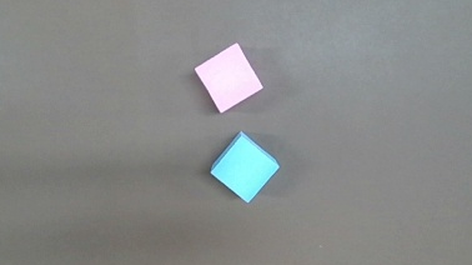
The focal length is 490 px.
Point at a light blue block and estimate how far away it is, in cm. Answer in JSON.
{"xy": [242, 166], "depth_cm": 58.9}
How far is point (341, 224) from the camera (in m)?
0.656
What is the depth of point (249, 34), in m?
0.620
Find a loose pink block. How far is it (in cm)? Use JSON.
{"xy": [230, 76], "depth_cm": 57.2}
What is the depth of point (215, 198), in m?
0.654
